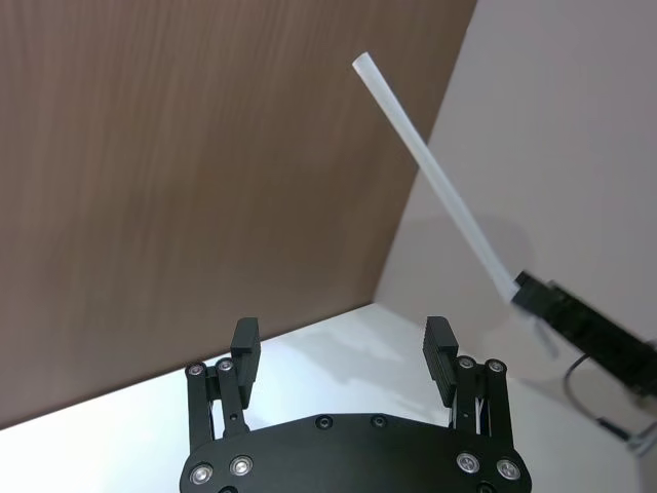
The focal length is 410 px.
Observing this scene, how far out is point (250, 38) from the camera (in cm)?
37.9

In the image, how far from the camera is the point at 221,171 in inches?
16.30

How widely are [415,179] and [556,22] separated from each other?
32.8 centimetres

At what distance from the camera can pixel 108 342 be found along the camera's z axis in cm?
38.8

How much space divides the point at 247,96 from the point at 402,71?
0.30 m

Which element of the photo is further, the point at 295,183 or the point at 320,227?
the point at 320,227

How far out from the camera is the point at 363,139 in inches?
23.35

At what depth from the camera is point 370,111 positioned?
0.58 meters

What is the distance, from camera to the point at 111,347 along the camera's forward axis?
394mm

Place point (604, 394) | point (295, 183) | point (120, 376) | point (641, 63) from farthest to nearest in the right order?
point (604, 394) > point (641, 63) > point (295, 183) > point (120, 376)

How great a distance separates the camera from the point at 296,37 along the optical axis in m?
0.42

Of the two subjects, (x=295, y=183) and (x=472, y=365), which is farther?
(x=295, y=183)

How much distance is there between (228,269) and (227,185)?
107mm

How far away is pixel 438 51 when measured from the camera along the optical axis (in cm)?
66.0

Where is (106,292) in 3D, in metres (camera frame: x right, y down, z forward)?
(-0.201, 0.040, 0.365)

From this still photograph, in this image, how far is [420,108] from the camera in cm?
68.7

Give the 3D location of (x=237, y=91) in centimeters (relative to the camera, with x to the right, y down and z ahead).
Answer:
(-8.7, -15.2, 39.1)

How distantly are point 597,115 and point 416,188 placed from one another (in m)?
0.31

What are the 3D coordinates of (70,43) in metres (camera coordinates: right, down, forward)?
(-0.173, -0.138, 0.269)

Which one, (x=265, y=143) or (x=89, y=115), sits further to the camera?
(x=265, y=143)

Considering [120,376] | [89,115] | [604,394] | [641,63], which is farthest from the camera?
[604,394]

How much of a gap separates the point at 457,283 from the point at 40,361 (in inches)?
25.15
